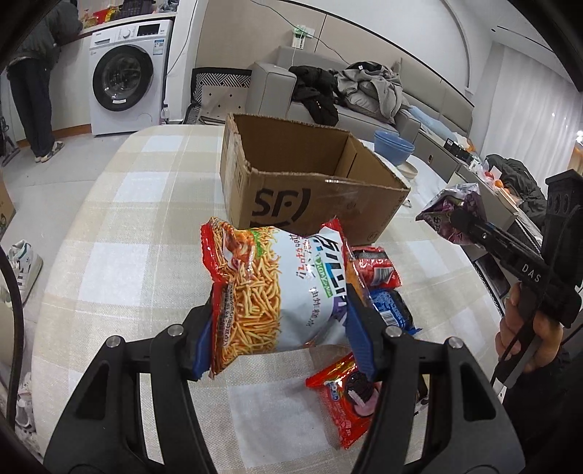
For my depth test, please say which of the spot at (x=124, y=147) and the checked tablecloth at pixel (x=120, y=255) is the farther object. spot at (x=124, y=147)
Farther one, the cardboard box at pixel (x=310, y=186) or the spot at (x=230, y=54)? spot at (x=230, y=54)
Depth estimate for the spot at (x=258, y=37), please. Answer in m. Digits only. 1.778
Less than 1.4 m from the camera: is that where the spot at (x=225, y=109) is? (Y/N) N
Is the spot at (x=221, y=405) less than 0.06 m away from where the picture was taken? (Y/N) N
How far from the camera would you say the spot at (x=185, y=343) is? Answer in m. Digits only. 0.070
